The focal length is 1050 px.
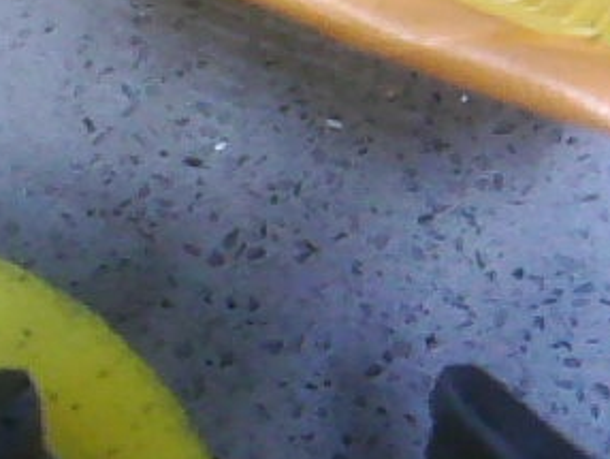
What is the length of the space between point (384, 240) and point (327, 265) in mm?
11

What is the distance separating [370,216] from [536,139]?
34 millimetres

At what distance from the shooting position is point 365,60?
19.3 centimetres

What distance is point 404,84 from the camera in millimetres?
192

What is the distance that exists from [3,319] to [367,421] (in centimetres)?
6.8

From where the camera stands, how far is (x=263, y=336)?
17.4cm

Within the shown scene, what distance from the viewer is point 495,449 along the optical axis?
9.6 cm

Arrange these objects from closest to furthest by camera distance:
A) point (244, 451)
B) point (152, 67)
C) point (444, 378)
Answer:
point (444, 378) < point (244, 451) < point (152, 67)

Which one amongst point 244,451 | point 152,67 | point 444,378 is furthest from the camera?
point 152,67

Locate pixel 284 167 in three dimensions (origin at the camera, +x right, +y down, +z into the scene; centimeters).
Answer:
(-0.4, -1.1, 18.4)

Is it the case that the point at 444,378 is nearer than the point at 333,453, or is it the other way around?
the point at 444,378

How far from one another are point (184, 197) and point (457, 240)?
47 millimetres

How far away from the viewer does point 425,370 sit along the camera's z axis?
0.570 feet

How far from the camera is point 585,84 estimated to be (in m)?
0.123

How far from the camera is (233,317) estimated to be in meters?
0.174

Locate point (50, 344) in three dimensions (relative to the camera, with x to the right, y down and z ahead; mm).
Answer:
(-30, 14, 123)

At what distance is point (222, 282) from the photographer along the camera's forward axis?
176 millimetres

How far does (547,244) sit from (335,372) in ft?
0.141

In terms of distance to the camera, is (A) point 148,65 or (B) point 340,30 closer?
(B) point 340,30

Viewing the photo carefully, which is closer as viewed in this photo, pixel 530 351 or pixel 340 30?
pixel 340 30

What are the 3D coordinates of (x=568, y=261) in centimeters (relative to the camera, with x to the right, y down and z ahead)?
(4.4, 0.5, 18.2)

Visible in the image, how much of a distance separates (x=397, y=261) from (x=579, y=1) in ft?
0.176

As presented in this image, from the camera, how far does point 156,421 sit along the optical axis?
0.121 m
